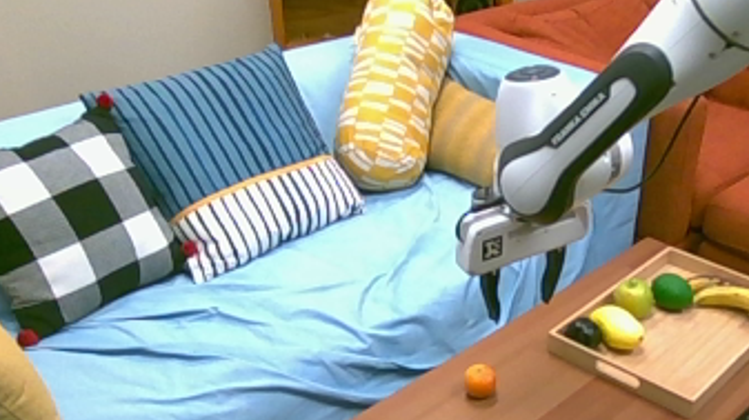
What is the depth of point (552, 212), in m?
0.989
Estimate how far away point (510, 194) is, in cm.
99.3
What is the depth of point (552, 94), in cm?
104.1
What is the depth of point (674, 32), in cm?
84.3
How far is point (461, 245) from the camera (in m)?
1.150
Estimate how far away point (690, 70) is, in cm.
85.4
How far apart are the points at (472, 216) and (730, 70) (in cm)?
38.6
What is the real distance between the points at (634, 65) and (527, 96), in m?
0.211
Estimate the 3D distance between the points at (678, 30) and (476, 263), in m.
0.422
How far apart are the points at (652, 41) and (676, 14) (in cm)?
3.3
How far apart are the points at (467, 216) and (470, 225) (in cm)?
1.2
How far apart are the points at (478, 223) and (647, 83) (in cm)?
33.6
